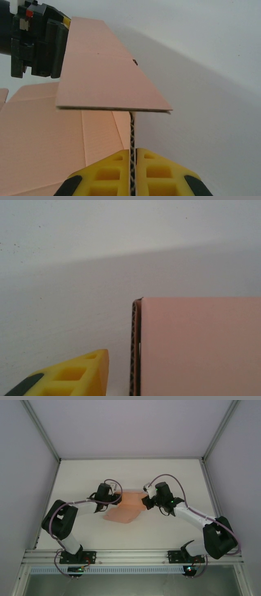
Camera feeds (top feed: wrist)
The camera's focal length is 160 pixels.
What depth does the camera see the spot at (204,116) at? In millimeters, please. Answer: 208 mm
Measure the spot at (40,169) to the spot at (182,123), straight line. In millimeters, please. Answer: 192 mm
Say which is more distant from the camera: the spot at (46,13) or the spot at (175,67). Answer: The spot at (175,67)
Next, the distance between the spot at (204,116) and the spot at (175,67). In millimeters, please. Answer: 85 mm
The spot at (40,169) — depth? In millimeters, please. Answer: 203 mm
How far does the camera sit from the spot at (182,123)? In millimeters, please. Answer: 210 mm
